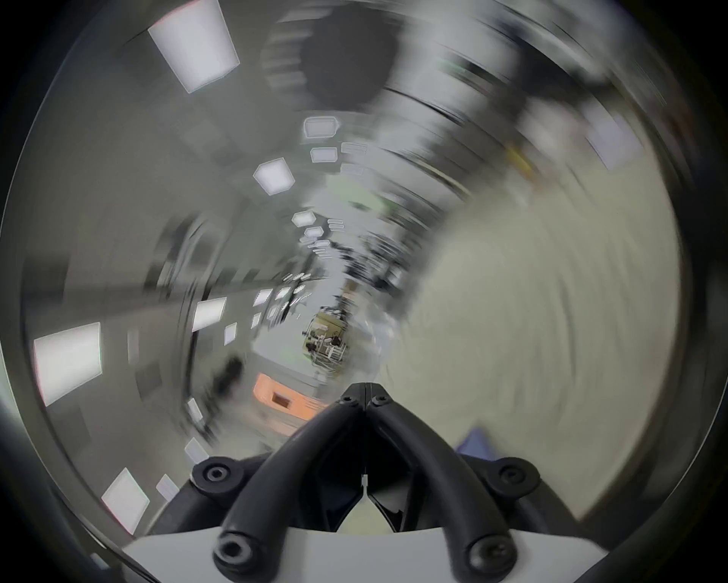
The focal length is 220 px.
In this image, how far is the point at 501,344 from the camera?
423mm

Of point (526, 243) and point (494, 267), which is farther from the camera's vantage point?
point (494, 267)

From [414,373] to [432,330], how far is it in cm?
18.6

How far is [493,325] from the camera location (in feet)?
1.57

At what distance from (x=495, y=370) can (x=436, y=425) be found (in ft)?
0.85

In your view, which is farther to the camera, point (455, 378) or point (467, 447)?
point (455, 378)

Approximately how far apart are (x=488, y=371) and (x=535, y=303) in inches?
7.48

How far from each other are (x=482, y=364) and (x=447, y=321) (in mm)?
276

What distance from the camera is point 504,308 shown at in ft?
1.50

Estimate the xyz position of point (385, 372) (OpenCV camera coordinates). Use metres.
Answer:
(0.118, 0.466, 1.181)

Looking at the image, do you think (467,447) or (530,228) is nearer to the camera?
(467,447)

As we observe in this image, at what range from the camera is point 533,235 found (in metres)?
0.42

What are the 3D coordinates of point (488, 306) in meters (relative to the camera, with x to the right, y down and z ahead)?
(0.339, 0.041, 0.526)

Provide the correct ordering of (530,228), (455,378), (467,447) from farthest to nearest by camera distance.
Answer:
(455,378)
(530,228)
(467,447)

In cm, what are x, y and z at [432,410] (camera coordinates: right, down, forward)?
(21.0, 37.0, 58.5)

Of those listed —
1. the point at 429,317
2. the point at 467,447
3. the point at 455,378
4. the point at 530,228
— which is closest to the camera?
the point at 467,447

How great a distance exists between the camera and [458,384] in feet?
1.71

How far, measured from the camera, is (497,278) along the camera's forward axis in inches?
20.85

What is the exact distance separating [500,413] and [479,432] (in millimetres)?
73

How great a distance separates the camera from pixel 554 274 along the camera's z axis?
0.33 metres

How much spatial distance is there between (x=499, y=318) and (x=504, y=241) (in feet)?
0.82

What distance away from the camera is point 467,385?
0.48m

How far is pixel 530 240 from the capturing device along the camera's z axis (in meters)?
0.43
